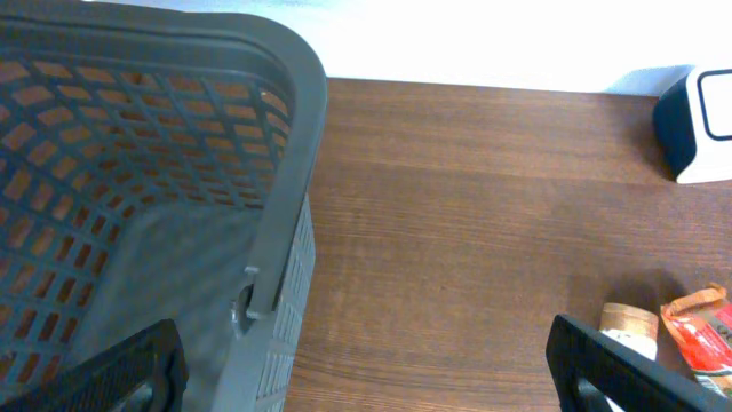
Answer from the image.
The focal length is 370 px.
Do we move right or left to line up with the grey basket at (209, 166)? Tell me briefly.
Answer: Left, that's it.
How far is the grey basket at (209, 166) from where the picture was taken? Tell me briefly.
Answer: Depth: 0.383 m.
